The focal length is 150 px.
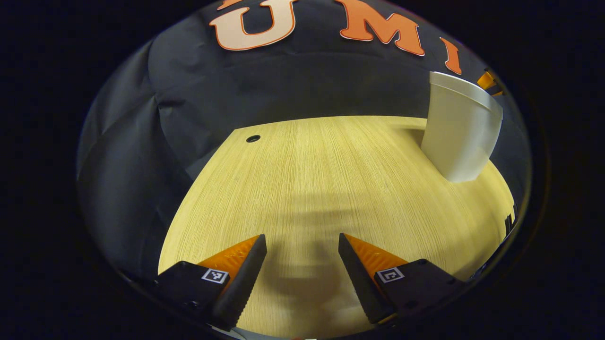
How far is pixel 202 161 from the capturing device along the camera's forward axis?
1.776 feet

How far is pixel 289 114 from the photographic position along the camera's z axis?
1.808ft

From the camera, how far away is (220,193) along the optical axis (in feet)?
1.065

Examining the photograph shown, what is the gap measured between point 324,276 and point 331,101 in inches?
22.98

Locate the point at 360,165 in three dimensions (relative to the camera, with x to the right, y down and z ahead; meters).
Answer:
(0.131, -0.022, 0.321)

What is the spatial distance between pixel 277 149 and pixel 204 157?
1.197 ft

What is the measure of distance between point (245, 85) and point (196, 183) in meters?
0.413

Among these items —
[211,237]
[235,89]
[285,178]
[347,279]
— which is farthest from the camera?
[235,89]

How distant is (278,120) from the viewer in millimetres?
571

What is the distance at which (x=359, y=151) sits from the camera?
0.362 m

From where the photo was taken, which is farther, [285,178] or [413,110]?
[413,110]

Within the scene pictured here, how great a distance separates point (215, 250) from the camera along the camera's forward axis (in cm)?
20.2

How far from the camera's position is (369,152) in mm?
353

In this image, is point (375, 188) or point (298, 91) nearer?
point (375, 188)

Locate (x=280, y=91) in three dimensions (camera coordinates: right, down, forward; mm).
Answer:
(-78, -334, 467)

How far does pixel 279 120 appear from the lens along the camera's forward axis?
0.571 m

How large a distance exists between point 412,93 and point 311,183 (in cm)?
61.3

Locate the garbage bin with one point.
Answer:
[461, 134]
